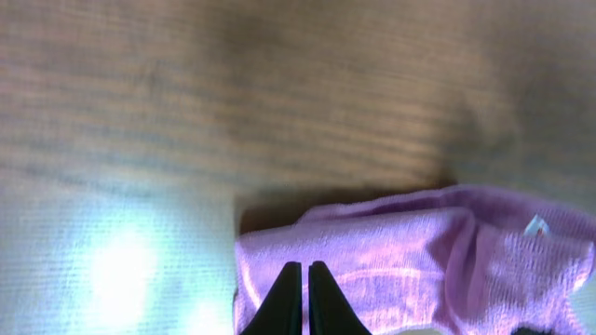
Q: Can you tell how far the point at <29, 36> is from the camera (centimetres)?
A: approx. 15.5 cm
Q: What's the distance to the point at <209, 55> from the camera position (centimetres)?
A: approx. 18.2 cm
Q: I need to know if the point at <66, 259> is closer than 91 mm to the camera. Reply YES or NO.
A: NO
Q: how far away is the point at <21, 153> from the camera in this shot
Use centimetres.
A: approx. 16.2 cm
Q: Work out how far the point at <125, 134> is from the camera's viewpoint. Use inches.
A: approx. 6.9 in
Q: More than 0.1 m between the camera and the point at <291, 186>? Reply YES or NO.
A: YES
